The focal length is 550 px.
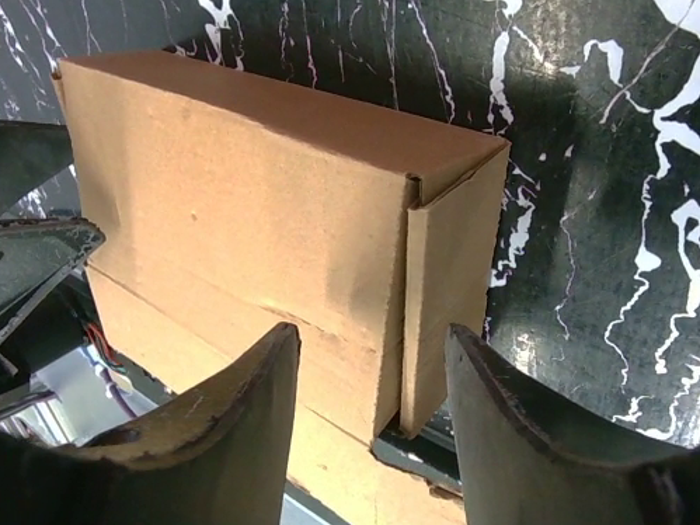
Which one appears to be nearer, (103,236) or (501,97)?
(501,97)

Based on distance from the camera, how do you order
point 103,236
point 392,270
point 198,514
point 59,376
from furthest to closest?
point 59,376 → point 103,236 → point 392,270 → point 198,514

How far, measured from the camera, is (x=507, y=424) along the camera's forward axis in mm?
81

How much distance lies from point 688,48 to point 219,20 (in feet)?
0.568

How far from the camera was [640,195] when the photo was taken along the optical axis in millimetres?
149

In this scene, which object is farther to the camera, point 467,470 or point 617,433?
point 467,470

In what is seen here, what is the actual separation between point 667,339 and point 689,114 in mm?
69

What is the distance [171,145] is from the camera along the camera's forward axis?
0.193m

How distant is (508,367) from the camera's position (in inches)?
4.24

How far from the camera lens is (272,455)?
0.111m

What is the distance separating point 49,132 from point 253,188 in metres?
0.163

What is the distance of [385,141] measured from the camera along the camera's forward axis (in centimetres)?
15.6

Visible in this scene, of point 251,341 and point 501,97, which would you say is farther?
point 251,341

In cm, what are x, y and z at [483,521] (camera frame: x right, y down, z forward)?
(2.4, 4.7, 9.7)

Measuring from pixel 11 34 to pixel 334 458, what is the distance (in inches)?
13.23

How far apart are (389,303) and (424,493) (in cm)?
6.5

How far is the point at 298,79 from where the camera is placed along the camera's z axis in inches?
8.40

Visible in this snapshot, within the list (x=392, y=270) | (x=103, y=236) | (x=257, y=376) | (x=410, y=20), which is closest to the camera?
(x=257, y=376)

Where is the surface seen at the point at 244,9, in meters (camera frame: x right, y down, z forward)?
(-0.040, -0.098, 0.215)

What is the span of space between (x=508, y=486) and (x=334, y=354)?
0.096 m

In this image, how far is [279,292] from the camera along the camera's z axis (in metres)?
0.179

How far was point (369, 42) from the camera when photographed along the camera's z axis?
18.5 cm

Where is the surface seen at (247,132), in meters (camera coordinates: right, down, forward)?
(-0.030, -0.038, 0.165)
